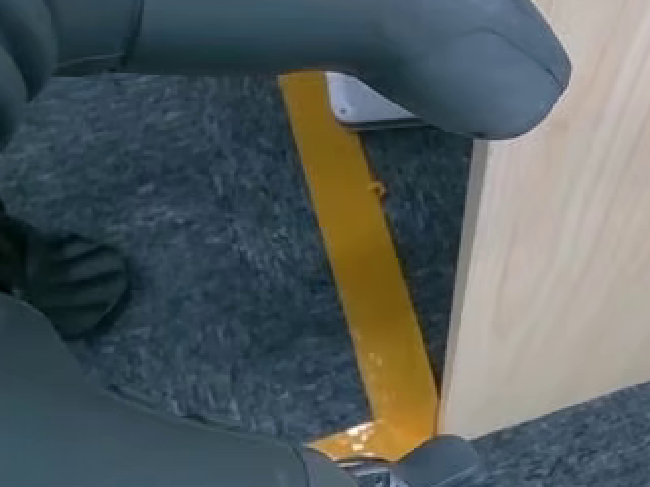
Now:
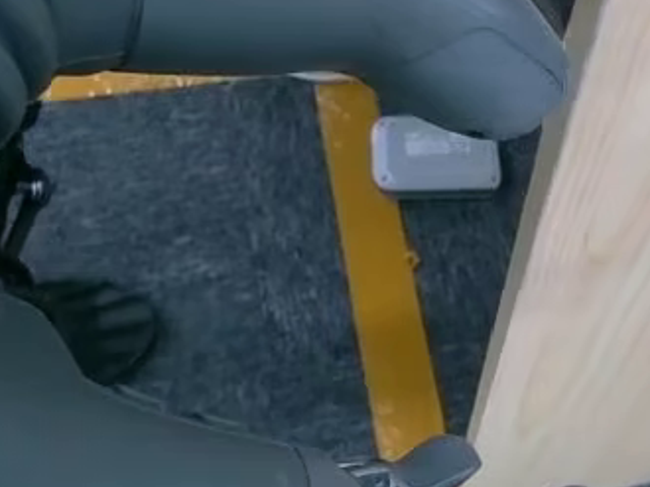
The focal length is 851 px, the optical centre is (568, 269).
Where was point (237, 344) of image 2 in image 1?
[212, 285]
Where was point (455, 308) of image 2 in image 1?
[426, 233]
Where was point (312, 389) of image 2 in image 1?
[290, 324]
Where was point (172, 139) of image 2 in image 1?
[123, 88]
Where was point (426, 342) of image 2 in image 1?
[400, 269]
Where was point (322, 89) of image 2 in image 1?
hidden
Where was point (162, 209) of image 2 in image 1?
[121, 159]
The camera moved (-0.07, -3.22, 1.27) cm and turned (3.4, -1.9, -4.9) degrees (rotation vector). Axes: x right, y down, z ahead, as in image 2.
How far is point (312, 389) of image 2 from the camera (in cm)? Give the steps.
In image 1: (290, 324)
Lens distortion: small
Without the rotation = (290, 324) rotated by (-3.4, 1.9, 4.9) degrees = (314, 351)
Shift in y = 351 - 389 = -38 px
Pixels from centre = 351 - 269 = 82 px
Depth = (focal length · move down - pixels from centre · move ahead) / shift = (851 · (-3.22) - 82 · 1.27) / (-38) = (-2740.22 - 104.14) / (-38) = -2844.36 / (-38) = 74.9 cm
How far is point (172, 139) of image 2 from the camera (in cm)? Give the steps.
In image 1: (123, 88)
Lens distortion: small
Without the rotation = (123, 88) rotated by (-3.4, 1.9, 4.9) degrees = (178, 108)
Shift in y = 108 - 139 = -31 px
Pixels from centre = 108 - 269 = -161 px
Depth = (focal length · move down - pixels from centre · move ahead) / shift = (851 · (-3.22) - (-161) · 1.27) / (-31) = (-2740.22 - (-204.47)) / (-31) = -2535.75 / (-31) = 81.8 cm
